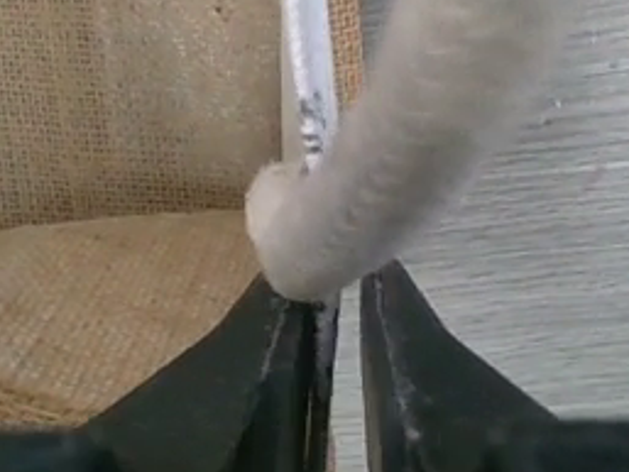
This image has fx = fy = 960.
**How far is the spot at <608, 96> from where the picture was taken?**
Depth: 25.8 centimetres.

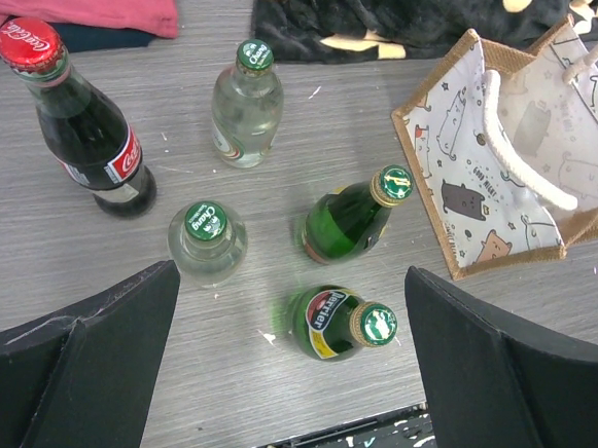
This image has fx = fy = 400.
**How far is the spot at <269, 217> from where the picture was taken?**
Depth: 44.7 centimetres.

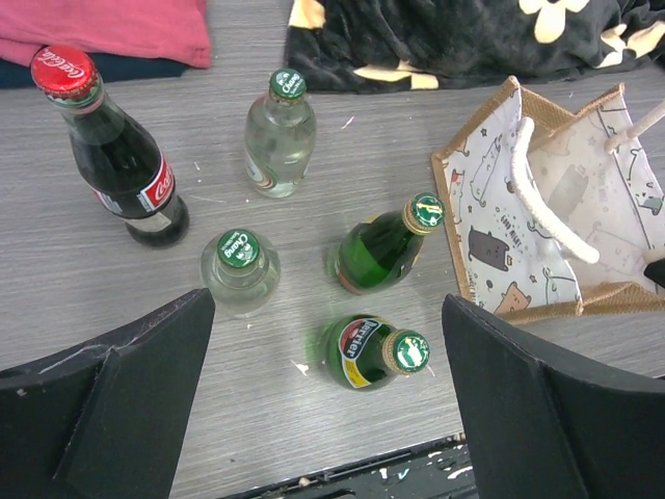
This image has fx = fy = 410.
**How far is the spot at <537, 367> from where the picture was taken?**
Depth: 8.2 centimetres.

